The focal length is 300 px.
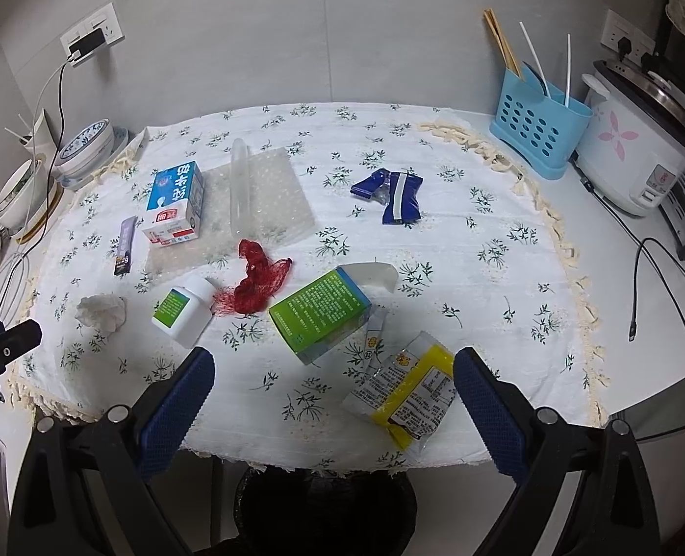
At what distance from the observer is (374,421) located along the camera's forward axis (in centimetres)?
22.5

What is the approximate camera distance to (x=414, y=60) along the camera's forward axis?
0.41m

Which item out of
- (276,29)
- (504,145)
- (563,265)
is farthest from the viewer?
(504,145)

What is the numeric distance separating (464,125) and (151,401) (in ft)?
1.73

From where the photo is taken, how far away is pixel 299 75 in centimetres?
44.7

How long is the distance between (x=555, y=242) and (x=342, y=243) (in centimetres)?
28.2

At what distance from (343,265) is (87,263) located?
15.52 inches

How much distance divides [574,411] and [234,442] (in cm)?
33.7

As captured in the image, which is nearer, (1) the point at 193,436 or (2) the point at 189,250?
(1) the point at 193,436

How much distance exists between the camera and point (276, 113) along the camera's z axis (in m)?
0.49

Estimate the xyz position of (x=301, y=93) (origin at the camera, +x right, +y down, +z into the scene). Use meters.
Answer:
(-0.075, -0.340, 0.480)

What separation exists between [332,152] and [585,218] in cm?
41.2

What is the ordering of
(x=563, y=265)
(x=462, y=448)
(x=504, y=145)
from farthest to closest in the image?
1. (x=504, y=145)
2. (x=563, y=265)
3. (x=462, y=448)

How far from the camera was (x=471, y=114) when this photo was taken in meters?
0.48

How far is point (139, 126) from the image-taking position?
0.50 m

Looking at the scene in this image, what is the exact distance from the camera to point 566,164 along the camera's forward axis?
380mm

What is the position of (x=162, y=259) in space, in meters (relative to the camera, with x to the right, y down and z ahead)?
(-0.229, -0.022, 0.335)

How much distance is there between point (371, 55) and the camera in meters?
0.41

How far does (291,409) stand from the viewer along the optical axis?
249 millimetres

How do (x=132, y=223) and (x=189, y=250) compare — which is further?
(x=132, y=223)

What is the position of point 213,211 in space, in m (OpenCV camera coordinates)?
(-0.172, -0.088, 0.369)

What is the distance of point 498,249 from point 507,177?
0.483 feet

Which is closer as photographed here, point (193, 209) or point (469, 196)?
point (193, 209)
